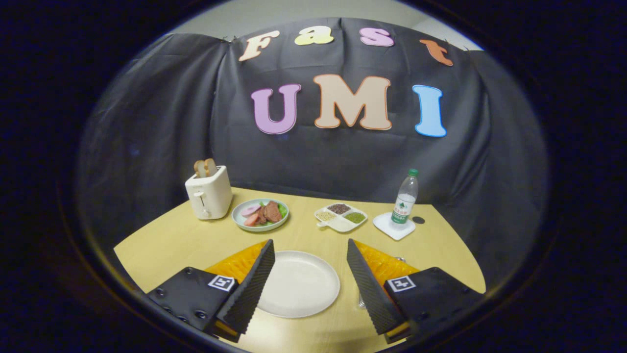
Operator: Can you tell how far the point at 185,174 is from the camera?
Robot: About 79.8 cm from the camera.
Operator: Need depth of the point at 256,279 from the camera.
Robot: The camera is 8.0 cm from the point at 256,279.
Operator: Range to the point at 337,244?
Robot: The depth is 41.3 cm.
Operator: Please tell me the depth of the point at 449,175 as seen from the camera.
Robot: I'd say 60.3 cm.
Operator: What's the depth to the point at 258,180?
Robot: Close to 86.4 cm.
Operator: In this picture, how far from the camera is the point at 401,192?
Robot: 45.1 cm or so.
